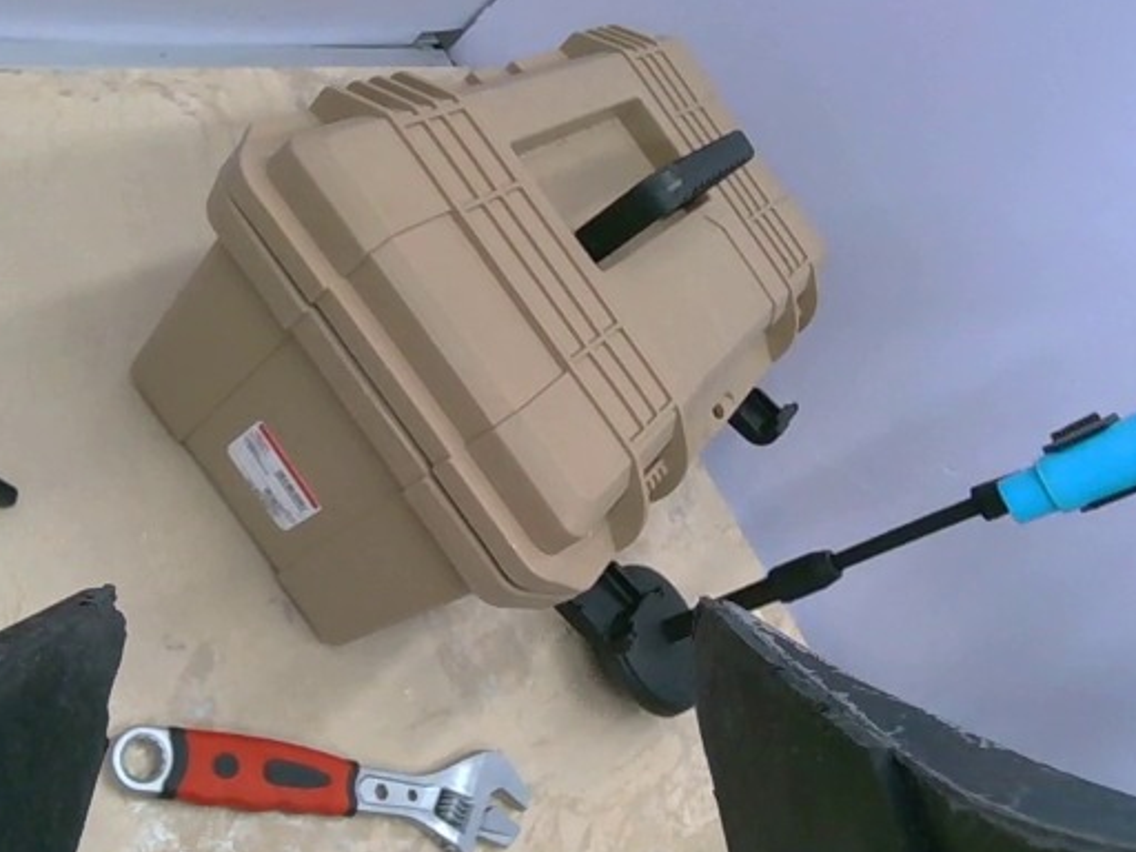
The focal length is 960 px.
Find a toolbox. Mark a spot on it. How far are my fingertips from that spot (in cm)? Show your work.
Where the fingertips would meet: pixel (406, 615), depth: about 14.8 cm
Toolbox: pixel (440, 389), depth: about 40.2 cm
Ahead = object depth - fingertip depth = 40.2 - 14.8 = 25.4 cm
Right of the fingertips: about 0.0 cm
Down from the fingertips: about -5.3 cm
Total distance = sqrt(ahead^2 + right^2 + down^2) = sqrt(25.4^2 + 0.0^2 + (-5.3)^2) = 25.9 cm
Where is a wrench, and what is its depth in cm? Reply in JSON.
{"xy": [225, 771], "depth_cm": 46.8}
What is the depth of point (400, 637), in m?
0.59
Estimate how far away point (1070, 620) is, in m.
0.78
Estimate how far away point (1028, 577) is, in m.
0.79
